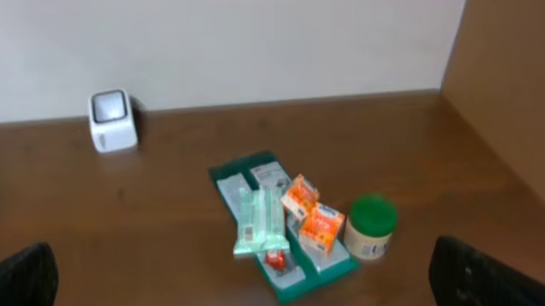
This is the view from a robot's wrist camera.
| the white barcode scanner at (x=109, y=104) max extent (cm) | 13.4 |
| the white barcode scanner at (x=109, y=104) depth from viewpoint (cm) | 80.4 |
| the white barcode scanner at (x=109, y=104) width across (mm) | 89 |
